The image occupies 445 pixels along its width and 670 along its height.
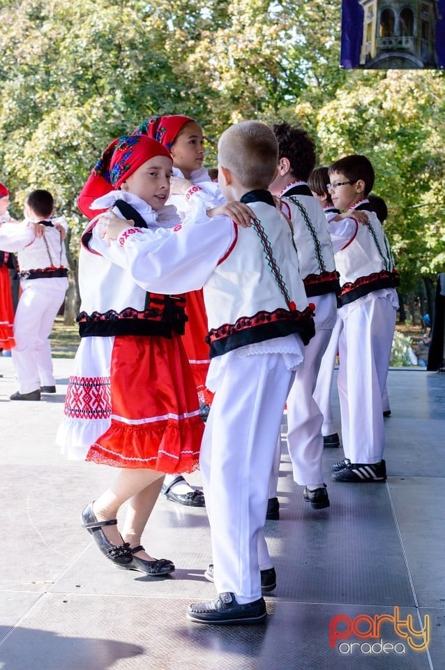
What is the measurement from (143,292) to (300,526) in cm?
143

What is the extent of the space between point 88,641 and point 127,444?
29.4 inches

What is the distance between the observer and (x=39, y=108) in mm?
16844

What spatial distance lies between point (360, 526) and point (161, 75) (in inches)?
542

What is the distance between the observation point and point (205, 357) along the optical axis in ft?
17.0

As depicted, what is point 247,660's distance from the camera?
107 inches

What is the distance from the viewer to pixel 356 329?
16.3ft

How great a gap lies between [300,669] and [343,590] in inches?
26.4

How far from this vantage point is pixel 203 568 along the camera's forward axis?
3564 millimetres

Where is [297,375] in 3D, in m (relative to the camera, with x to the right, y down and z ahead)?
(0.37, 0.20, 4.35)

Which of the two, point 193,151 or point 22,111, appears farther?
point 22,111

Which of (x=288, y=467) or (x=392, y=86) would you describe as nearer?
(x=288, y=467)

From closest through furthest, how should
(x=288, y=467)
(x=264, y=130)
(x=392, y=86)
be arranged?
(x=264, y=130)
(x=288, y=467)
(x=392, y=86)

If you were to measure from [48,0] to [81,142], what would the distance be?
11.7ft

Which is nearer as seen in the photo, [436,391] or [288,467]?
[288,467]

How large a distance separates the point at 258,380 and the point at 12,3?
1804cm

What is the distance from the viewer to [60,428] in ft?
11.6

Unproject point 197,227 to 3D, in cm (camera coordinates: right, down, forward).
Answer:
(-8, -35, 286)

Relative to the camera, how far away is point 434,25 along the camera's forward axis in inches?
340

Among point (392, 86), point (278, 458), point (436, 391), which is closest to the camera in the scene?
point (278, 458)

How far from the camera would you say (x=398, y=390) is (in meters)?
8.64

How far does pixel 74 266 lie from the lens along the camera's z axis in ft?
77.5

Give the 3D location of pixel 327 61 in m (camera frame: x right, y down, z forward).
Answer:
(2.02, -5.24, 17.05)
